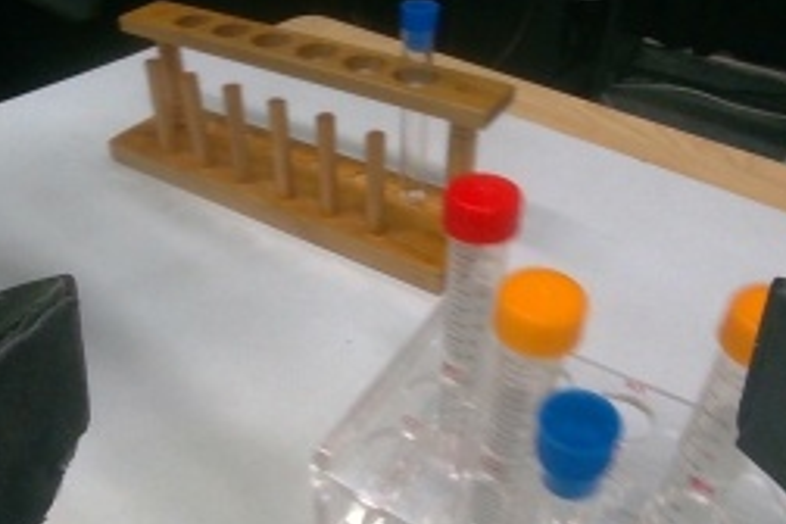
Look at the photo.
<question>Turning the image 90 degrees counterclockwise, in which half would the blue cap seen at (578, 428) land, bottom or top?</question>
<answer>Top</answer>
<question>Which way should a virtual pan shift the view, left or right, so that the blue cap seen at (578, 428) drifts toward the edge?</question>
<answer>Left</answer>
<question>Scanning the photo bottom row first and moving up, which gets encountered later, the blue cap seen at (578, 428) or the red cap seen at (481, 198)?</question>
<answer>The red cap</answer>
